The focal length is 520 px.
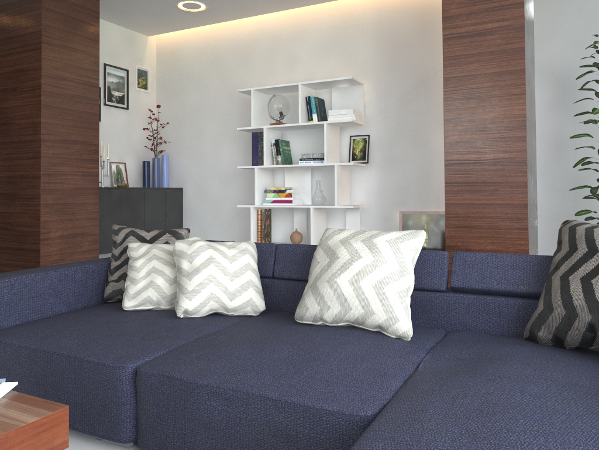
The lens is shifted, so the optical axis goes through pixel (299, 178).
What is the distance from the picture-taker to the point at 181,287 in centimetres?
227

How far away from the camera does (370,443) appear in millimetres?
1130

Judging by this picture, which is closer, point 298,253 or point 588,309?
point 588,309

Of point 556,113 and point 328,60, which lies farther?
point 328,60

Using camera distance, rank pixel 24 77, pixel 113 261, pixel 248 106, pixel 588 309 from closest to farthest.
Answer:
1. pixel 588 309
2. pixel 113 261
3. pixel 24 77
4. pixel 248 106

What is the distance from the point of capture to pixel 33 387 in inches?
74.6

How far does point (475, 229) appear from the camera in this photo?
9.85ft

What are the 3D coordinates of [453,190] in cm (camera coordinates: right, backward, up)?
(91, -306, -7)

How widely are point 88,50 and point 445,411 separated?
410cm

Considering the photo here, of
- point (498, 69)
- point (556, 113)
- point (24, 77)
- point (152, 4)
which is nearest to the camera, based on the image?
point (498, 69)

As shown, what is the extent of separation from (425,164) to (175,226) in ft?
8.59

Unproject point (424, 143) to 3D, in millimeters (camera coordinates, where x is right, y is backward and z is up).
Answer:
(1048, -4314, 296)

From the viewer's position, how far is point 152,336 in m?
1.98

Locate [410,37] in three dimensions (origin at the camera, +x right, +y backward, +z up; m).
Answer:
(0.95, -4.39, 1.20)

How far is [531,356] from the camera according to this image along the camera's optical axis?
1632mm

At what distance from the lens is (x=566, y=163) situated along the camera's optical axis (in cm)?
372

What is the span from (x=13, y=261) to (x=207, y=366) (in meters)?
3.10

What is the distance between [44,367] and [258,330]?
78cm

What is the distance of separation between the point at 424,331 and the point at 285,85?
9.78 feet

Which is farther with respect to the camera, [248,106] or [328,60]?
[248,106]

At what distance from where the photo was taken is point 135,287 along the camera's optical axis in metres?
2.36

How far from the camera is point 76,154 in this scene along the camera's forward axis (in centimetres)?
422

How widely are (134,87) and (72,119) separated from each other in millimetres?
1303
